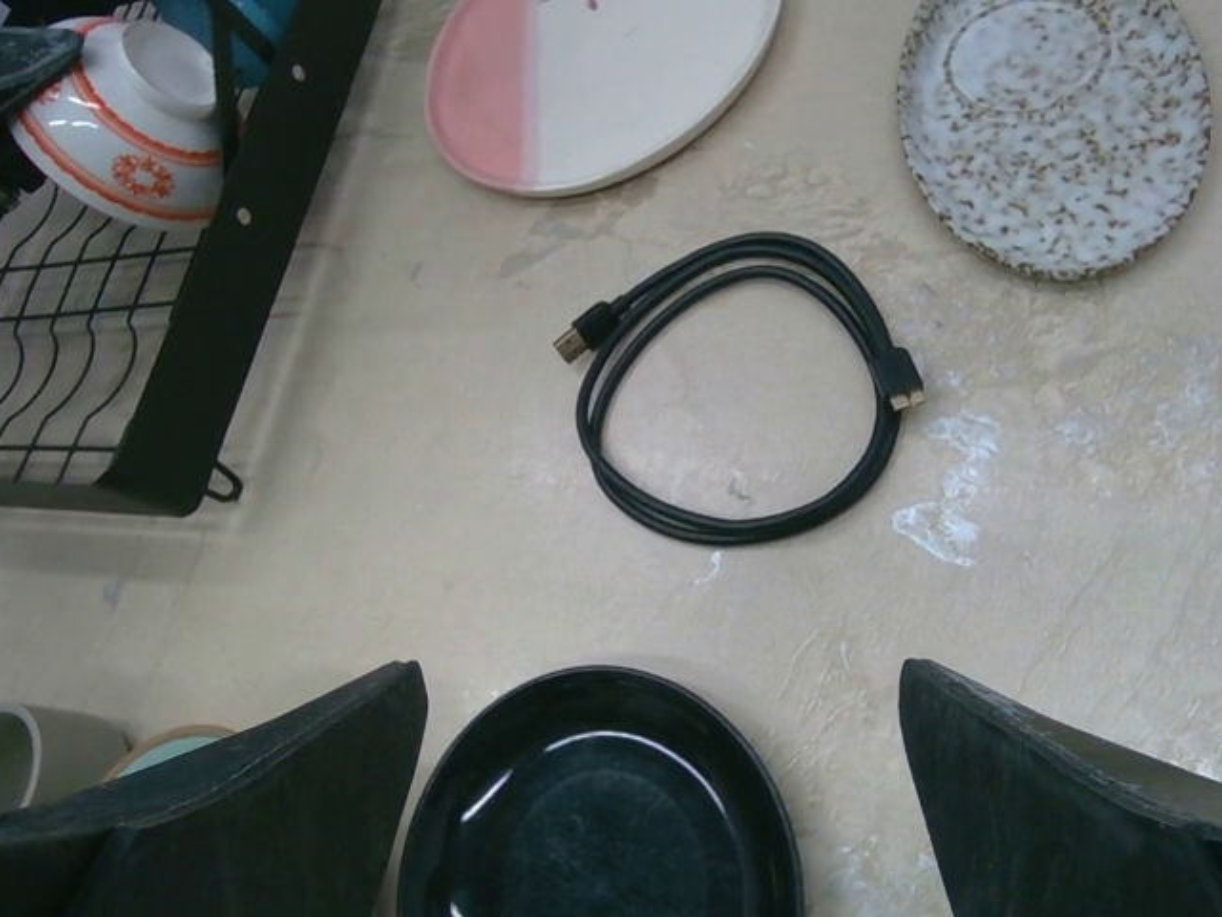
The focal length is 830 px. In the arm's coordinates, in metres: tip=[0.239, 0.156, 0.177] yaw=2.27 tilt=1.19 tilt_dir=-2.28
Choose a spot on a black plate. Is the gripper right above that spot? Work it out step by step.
Black plate: at (600, 810)
Spot straight below the gripper: (830, 756)
Error right in the image ≈ -0.084 m
Error up in the image ≈ -0.017 m
Image right, in the arm's axes = (cos(yaw), sin(yaw)) = (cos(2.27), sin(2.27)) = (-0.644, 0.765)
Image up, in the arm's axes = (-sin(yaw), cos(yaw)) = (-0.765, -0.644)
Move = error right * image right + error up * image up = -0.084 * (-0.644, 0.765) + (-0.017) * (-0.765, -0.644) = (0.067, -0.053) m
Goal = tip + move = (0.239, 0.156) + (0.067, -0.053) = (0.306, 0.103) m
Distance to move = sqrt(0.067^2 + (-0.053)^2) = 0.085 m
Lined up (within 0.02 m)? 0.085 >= 0.02, so no
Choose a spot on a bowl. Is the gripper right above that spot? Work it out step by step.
Bowl: at (115, 132)
Spot straight below the gripper: (830, 756)
Error right in the image ≈ -0.297 m
Error up in the image ≈ 0.286 m
Image right, in the arm's axes = (cos(yaw), sin(yaw)) = (cos(2.27), sin(2.27)) = (-0.644, 0.765)
Image up, in the arm's axes = (-sin(yaw), cos(yaw)) = (-0.765, -0.644)
Move = error right * image right + error up * image up = -0.297 * (-0.644, 0.765) + 0.286 * (-0.765, -0.644) = (-0.028, -0.411) m
Goal = tip + move = (0.239, 0.156) + (-0.028, -0.411) = (0.211, -0.255) m
Distance to move = sqrt((-0.028)^2 + (-0.411)^2) = 0.412 m
Lined up (within 0.02 m)? 0.412 >= 0.02, so no
